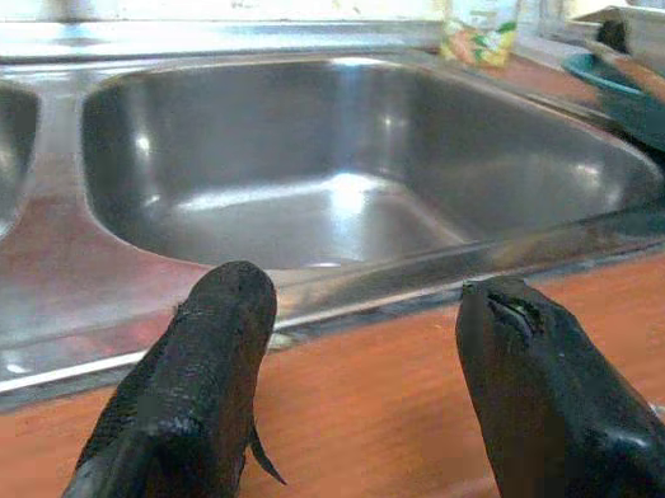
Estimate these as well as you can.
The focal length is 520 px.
Input: Determine whether the spot at (488, 271) is positioned farther from the camera than the spot at (627, 59).
a: Yes
b: No
Output: b
Input: How far does the spot at (196, 388) lie from the point of view of this shot?
a: 16.4 centimeters
b: 4.0 centimeters
c: 10.2 centimeters
d: 6.4 centimeters
Output: d
Input: Range to the spot at (229, 240)?
a: 51.1 centimeters
b: 30.8 centimeters
Output: a
Input: Which is nearer to the camera, would you say: the spot at (507, 94) or the spot at (581, 195)?
a: the spot at (581, 195)
b: the spot at (507, 94)
Output: a
Input: How far away from the viewer does the spot at (113, 106) sit?
a: 44.9 centimeters
b: 72.8 centimeters
Output: a
